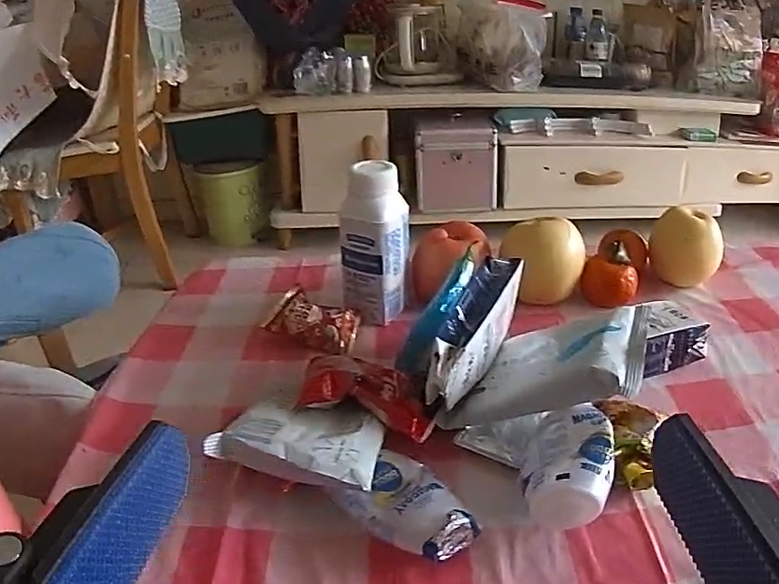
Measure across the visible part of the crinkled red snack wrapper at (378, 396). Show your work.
Actual span ≈ 8.1 cm
Endpoints: (305, 375), (426, 411)
Span in the image = √((426 − 305)² + (411 − 375)²) = 126 px
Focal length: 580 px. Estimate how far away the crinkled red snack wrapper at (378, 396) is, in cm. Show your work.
Depth = focal length × actual span ÷ span in the image = 580 × 8.1 ÷ 126 = 37.3 cm
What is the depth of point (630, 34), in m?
1.612
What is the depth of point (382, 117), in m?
1.471
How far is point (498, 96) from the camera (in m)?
1.449
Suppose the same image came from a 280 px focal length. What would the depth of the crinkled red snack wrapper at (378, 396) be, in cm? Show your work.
Depth = focal length × actual span ÷ span in the image = 280 × 8.1 ÷ 126 = 18.0 cm
